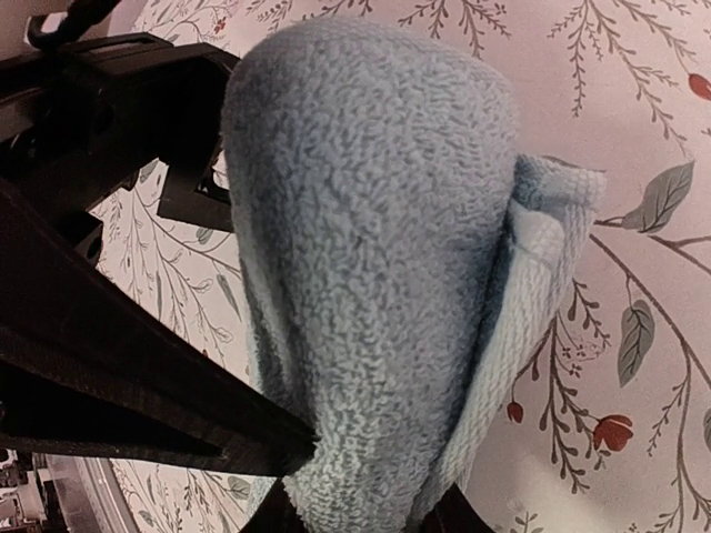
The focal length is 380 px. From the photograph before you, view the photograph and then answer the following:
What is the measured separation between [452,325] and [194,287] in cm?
16.5

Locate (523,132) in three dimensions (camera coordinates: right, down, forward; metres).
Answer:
(0.051, -0.040, 0.104)

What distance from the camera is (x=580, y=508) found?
0.273 feet

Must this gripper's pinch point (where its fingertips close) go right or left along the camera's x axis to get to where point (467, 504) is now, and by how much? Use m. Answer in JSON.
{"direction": "right", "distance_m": 0.020}

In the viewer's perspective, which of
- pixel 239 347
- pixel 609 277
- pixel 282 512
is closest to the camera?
pixel 282 512

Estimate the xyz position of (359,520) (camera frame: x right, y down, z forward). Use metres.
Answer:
(0.000, 0.051, 0.064)

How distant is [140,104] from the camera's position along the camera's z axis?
0.08m

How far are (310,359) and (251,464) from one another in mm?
23

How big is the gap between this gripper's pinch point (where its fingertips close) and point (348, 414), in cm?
3.8

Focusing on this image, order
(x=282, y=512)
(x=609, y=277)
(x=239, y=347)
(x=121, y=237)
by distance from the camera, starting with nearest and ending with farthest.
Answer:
(x=282, y=512)
(x=609, y=277)
(x=239, y=347)
(x=121, y=237)

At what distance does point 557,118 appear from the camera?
0.10m

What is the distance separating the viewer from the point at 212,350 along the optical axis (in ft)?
0.60

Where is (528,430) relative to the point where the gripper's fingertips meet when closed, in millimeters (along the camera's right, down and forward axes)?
(49, -3, 3)

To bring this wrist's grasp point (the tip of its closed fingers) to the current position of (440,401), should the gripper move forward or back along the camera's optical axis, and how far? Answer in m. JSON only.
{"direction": "back", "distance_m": 0.024}

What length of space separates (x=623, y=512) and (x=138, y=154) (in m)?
0.18

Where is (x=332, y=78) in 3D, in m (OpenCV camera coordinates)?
(-0.004, -0.033, 0.061)

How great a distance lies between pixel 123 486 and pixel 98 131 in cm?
34.9

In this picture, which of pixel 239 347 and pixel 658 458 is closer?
pixel 658 458

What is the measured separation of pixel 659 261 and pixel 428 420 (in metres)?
0.07

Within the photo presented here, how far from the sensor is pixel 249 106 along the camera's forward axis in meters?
0.07

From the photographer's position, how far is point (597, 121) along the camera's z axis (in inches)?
3.58

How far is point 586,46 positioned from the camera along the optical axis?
0.301ft

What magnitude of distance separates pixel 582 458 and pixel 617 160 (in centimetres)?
8.6

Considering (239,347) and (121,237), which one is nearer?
(239,347)

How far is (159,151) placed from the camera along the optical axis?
0.377 ft

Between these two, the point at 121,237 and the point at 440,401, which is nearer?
the point at 440,401

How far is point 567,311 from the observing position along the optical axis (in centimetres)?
9.4
